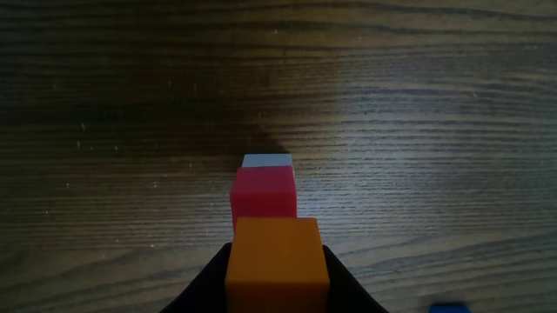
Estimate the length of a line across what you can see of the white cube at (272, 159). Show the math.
Real span ≈ 2.5 cm
Edge pixels: (243, 160), (291, 159)
Span in the image = sqrt((291 - 243)^2 + (160 - 159)^2) = 48 px
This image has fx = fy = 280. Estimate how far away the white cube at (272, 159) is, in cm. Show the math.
Depth = focal length * real span / span in the image = 280 * 2.5 / 48 = 14.6 cm
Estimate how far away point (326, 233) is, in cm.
17.4
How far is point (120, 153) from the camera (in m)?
0.157
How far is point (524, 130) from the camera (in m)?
0.155
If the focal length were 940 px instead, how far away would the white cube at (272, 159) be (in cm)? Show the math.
Depth = focal length * real span / span in the image = 940 * 2.5 / 48 = 49.0 cm
